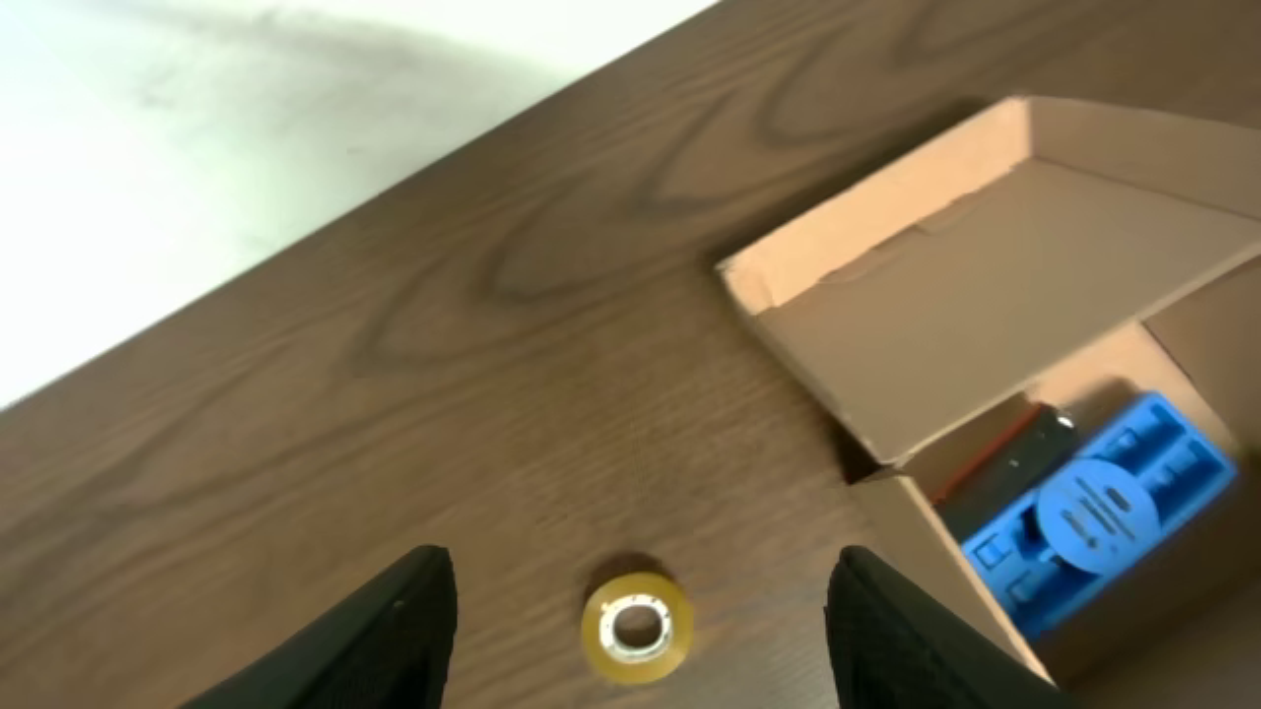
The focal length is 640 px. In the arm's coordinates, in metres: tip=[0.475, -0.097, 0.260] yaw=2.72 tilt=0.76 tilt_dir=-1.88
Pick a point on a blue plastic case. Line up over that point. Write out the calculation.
Blue plastic case: pixel (1078, 528)
Where the gripper would land: (686, 559)
Gap right in the picture ~ 0.190 m
Gap up in the picture ~ 0.015 m
Picture right, in the arm's axes = (cos(yaw), sin(yaw)) = (cos(2.72), sin(2.72)) = (-0.912, 0.409)
Picture up, in the arm's axes = (-sin(yaw), cos(yaw)) = (-0.409, -0.912)
Move = gap right * picture right + gap up * picture up = 0.190 * (-0.912, 0.409) + 0.015 * (-0.409, -0.912) = (-0.179, 0.064) m
Goal = tip + move = (0.475, -0.097) + (-0.179, 0.064) = (0.296, -0.033) m
Length of the move = sqrt((-0.179)**2 + 0.064**2) = 0.190 m
Lined up to begin with (within 0.02 m)? 0.190 >= 0.02, so no
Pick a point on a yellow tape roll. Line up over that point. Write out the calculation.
Yellow tape roll: pixel (637, 662)
Where the gripper would land: (686, 559)
Gap right in the picture ~ -0.025 m
Gap up in the picture ~ -0.050 m
Picture right, in the arm's axes = (cos(yaw), sin(yaw)) = (cos(2.72), sin(2.72)) = (-0.912, 0.409)
Picture up, in the arm's axes = (-sin(yaw), cos(yaw)) = (-0.409, -0.912)
Move = gap right * picture right + gap up * picture up = -0.025 * (-0.912, 0.409) + (-0.050) * (-0.409, -0.912) = (0.043, 0.035) m
Goal = tip + move = (0.475, -0.097) + (0.043, 0.035) = (0.518, -0.062) m
Length of the move = sqrt(0.043**2 + 0.035**2) = 0.055 m
Lined up to begin with (within 0.02 m)? 0.055 >= 0.02, so no
